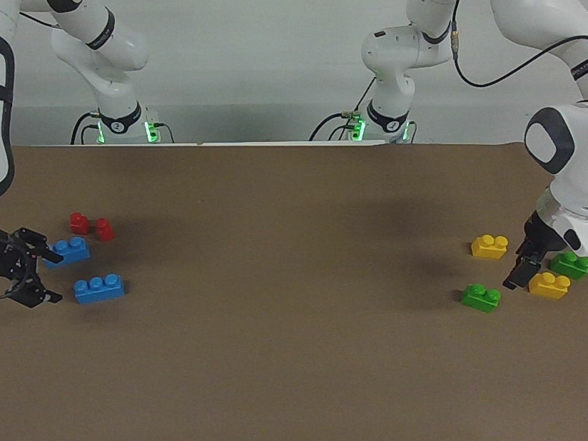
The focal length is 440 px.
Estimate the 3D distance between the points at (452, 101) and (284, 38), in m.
0.83
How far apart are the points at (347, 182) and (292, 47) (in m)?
0.78
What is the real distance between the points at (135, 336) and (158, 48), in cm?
119.8
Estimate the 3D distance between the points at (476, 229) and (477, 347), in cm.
31.4
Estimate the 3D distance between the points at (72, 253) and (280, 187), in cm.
53.5
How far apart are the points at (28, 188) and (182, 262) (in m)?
0.47
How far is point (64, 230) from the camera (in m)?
1.06
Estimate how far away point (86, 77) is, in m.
1.16
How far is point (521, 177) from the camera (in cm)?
118.8
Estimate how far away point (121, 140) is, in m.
1.32
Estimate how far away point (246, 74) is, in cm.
177.4
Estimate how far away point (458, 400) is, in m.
0.85
